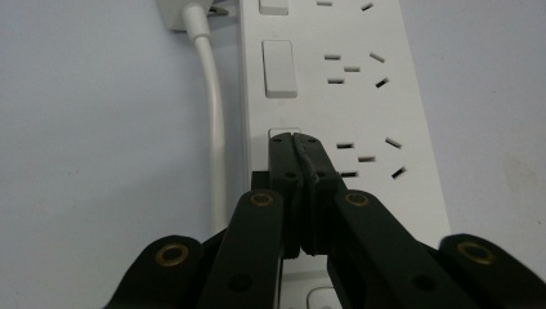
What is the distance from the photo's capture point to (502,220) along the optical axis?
15.3 cm

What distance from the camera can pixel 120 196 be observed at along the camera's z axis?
12.8cm

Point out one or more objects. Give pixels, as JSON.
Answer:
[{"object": "white cable", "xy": [213, 121]}, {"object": "white plug", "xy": [183, 13]}]

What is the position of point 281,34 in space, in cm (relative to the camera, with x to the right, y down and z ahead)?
(0.4, -5.8, 13.5)

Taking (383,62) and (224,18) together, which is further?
(224,18)

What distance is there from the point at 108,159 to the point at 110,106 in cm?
2.7

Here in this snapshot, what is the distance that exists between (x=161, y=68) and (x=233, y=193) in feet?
0.252

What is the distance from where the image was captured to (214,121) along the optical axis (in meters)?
0.122

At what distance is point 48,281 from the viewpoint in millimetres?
116

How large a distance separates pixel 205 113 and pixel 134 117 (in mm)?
35

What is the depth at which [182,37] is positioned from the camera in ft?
0.504

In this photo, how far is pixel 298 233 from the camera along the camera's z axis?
0.081m

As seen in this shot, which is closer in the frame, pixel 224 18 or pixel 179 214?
pixel 179 214

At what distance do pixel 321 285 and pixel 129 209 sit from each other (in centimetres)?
9.0

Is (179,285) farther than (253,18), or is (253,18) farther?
(253,18)

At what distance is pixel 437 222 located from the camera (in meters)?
0.120

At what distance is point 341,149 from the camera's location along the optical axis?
0.123 m

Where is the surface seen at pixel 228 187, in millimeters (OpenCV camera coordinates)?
(-22, 16, 136)
